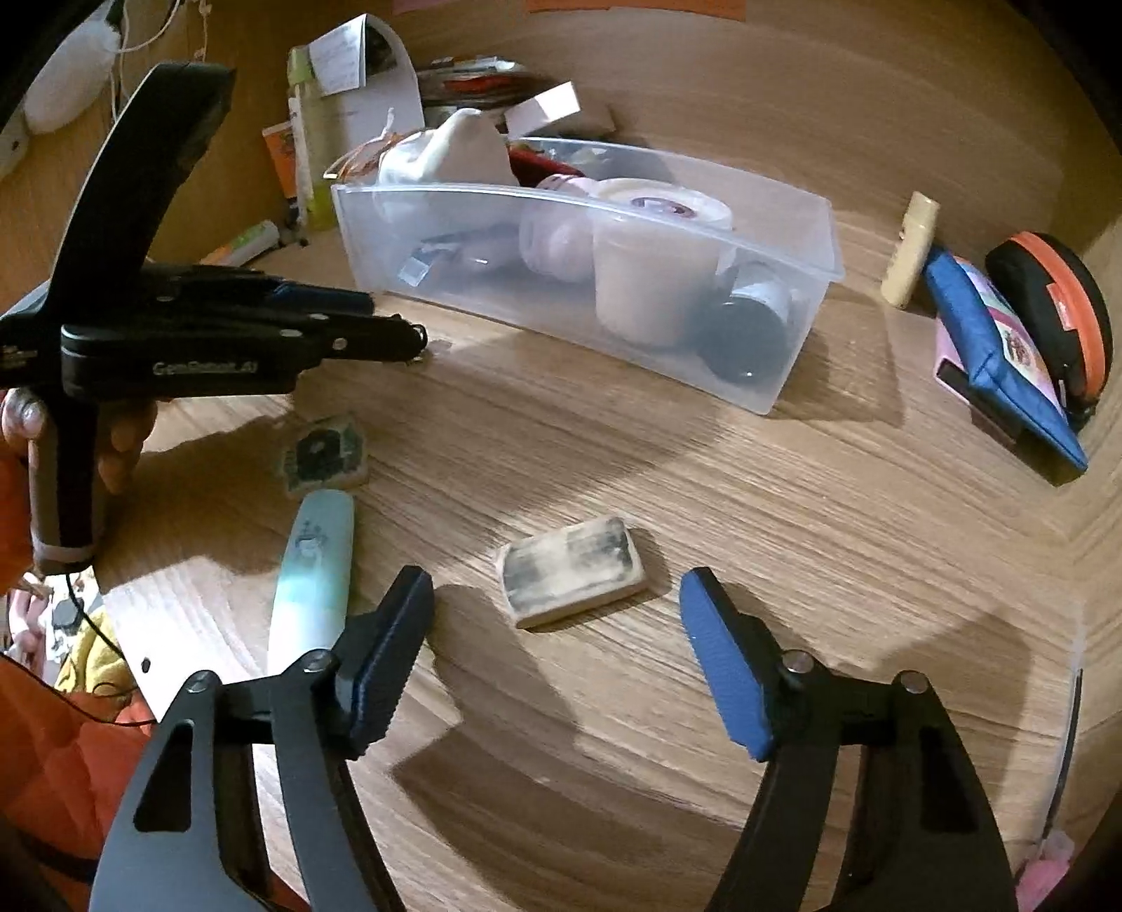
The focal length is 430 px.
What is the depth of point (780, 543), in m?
0.13
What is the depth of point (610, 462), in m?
0.16
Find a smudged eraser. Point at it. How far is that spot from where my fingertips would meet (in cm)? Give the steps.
Where the fingertips would meet: pixel (557, 585), depth ≈ 12.9 cm
Smudged eraser: pixel (566, 571), depth ≈ 11.7 cm
Ahead = object depth - fingertip depth = 11.7 - 12.9 = -1.2 cm
Right of the fingertips ≈ 0.3 cm
Down from the fingertips ≈ -0.8 cm
Total distance = √(ahead² + right² + down²) = √((-1.2)² + 0.3² + (-0.8)²) = 1.5 cm
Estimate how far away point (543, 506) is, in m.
0.14
